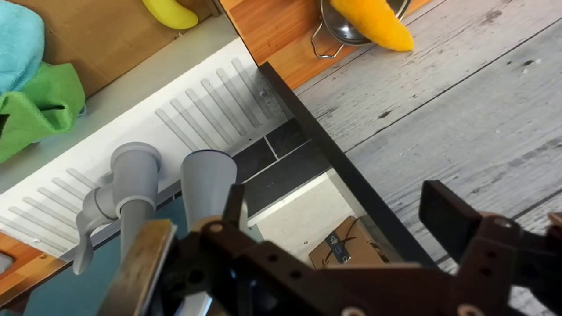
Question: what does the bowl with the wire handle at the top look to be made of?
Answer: shiny metal

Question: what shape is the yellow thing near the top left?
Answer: It's long and slightly curved, like a banana.

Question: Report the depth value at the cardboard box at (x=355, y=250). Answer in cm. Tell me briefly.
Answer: 143.8 cm or so.

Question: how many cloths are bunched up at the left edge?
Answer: There are two, a light blue one and a green one.

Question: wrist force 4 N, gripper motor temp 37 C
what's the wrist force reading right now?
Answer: 4 N

